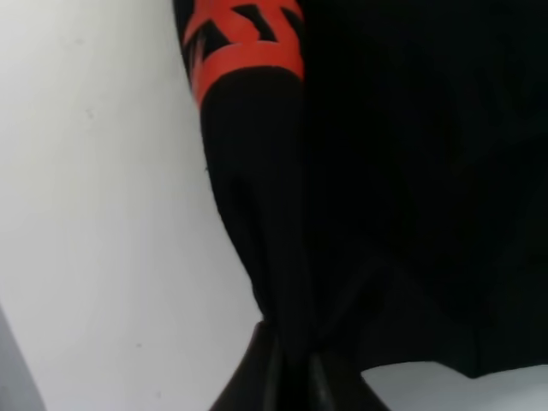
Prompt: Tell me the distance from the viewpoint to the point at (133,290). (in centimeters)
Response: 25 centimeters

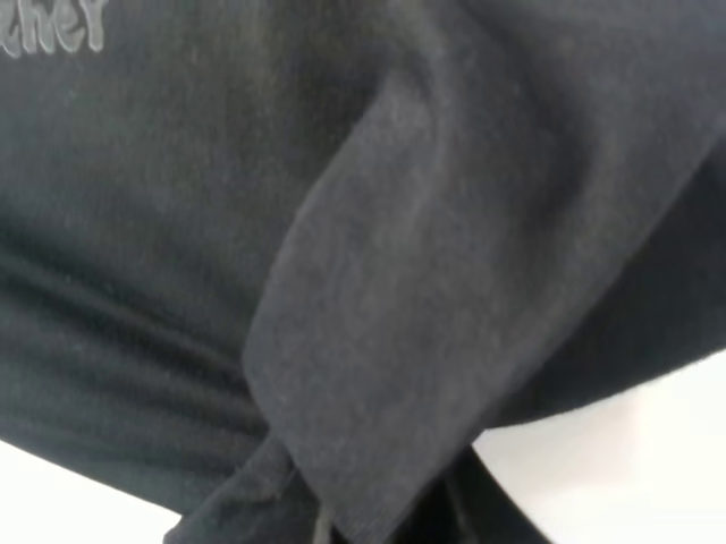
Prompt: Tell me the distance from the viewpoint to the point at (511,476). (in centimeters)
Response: 18 centimeters

